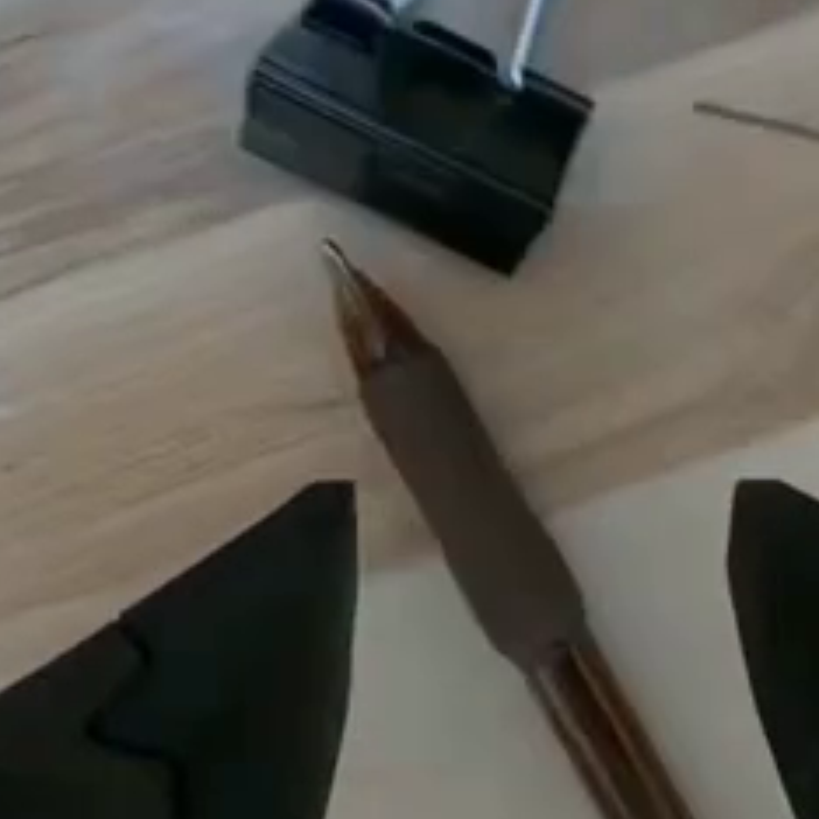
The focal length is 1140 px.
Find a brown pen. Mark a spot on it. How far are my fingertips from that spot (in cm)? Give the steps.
Where the fingertips would meet: at (554, 538), depth ≈ 11.0 cm
Brown pen: at (477, 488), depth ≈ 12.6 cm
Forward = object depth - fingertip depth = 12.6 - 11.0 = 1.6 cm
Right of the fingertips ≈ -0.7 cm
Down from the fingertips ≈ -0.3 cm
Straight-line distance = √(forward² + right² + down²) = √(1.6² + (-0.7)² + (-0.3)²) = 1.8 cm
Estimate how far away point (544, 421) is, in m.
0.13
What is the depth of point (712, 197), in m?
0.12
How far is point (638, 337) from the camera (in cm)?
12.6
